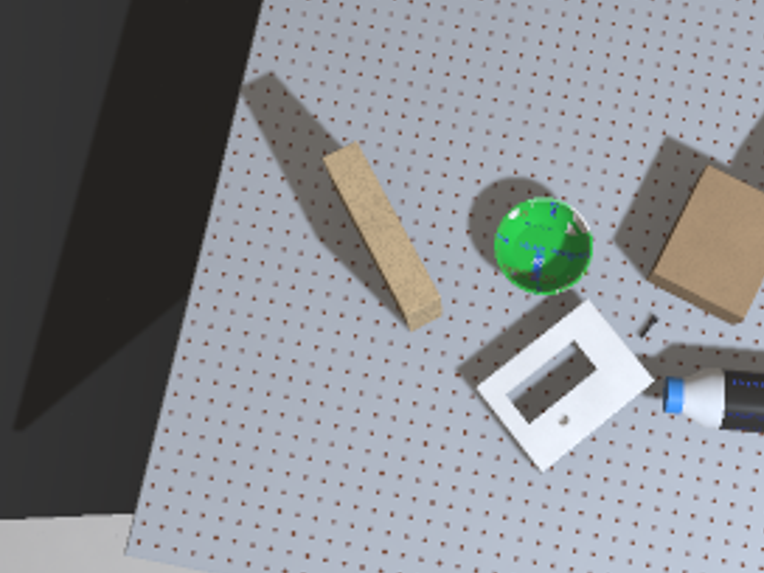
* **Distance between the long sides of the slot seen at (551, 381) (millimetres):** 32 millimetres
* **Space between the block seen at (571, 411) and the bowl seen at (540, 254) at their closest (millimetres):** 16 millimetres
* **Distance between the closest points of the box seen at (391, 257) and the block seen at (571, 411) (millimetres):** 67 millimetres
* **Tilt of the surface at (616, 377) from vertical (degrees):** 90 degrees
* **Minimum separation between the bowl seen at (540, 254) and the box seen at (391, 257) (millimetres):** 60 millimetres
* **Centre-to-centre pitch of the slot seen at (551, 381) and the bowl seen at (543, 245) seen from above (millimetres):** 114 millimetres
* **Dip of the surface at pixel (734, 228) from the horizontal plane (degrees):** 0 degrees
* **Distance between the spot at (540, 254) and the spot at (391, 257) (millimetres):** 162 millimetres
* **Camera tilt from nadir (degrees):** 10 degrees
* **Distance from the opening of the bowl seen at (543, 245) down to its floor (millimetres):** 29 millimetres
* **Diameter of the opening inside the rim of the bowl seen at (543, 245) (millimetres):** 79 millimetres
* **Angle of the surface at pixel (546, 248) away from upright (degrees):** 90 degrees
